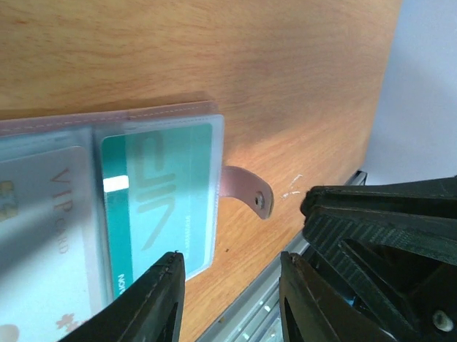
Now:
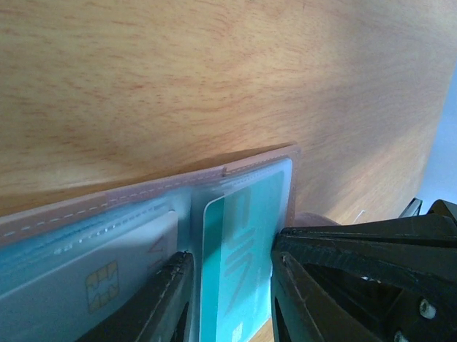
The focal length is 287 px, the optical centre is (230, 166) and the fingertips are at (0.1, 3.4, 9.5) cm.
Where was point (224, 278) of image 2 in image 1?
[137, 213]
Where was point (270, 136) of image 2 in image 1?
[182, 88]
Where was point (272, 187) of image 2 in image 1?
[194, 138]
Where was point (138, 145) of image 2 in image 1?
[29, 80]
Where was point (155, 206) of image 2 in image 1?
[55, 138]
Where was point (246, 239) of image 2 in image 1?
[164, 182]
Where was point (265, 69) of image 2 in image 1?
[169, 22]
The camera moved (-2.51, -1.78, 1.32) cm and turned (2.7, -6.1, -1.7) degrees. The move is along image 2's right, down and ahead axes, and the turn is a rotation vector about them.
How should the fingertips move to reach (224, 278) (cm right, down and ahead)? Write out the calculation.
In image 1: (137, 213)
Lens distortion: small
Without the rotation = (137, 213) rotated by (-2.7, 6.1, 1.7) degrees = (168, 223)
Parallax in x = 168 − 224 = -56 px
Pixels from centre = 168 − 230 = -62 px
Depth = (focal length × move right − pixels from centre × move ahead) ÷ parallax = (287 × (-2.51) − (-62) × 1.32) ÷ (-56) = (-720.37 − (-81.84)) ÷ (-56) = -638.53 ÷ (-56) = 11.4 cm
Right of the camera = (x − centre x) × depth ÷ focal length = (224 − 230) × 11.4 ÷ 287 = -0.2 cm
Down from the camera = (y − centre y) × depth ÷ focal length = (278 − 166) × 11.4 ÷ 287 = 4.4 cm
Offset = (right, down, depth) − fingertips = (-0.2, 4.4, 11.4) − (0.1, 3.4, 9.5) = (-0.3, 1.0, 1.9) cm
Is that point where the fingertips would close? maybe
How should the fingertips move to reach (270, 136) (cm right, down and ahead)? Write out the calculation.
In image 1: (182, 88)
Lens distortion: small
Without the rotation = (182, 88) rotated by (-2.7, 6.1, 1.7) degrees = (215, 102)
Parallax in x = 215 − 270 = -55 px
Pixels from centre = 215 − 230 = -15 px
Depth = (focal length × move right − pixels from centre × move ahead) ÷ parallax = (287 × (-2.51) − (-15) × 1.32) ÷ (-55) = (-720.37 − (-19.8)) ÷ (-55) = -700.57 ÷ (-55) = 12.7 cm
Right of the camera = (x − centre x) × depth ÷ focal length = (270 − 230) × 12.7 ÷ 287 = 1.8 cm
Down from the camera = (y − centre y) × depth ÷ focal length = (136 − 166) × 12.7 ÷ 287 = -1.3 cm
Offset = (right, down, depth) − fingertips = (1.8, -1.3, 12.7) − (0.1, 3.4, 9.5) = (1.7, -4.7, 3.2) cm
Is that point where the fingertips would close? no
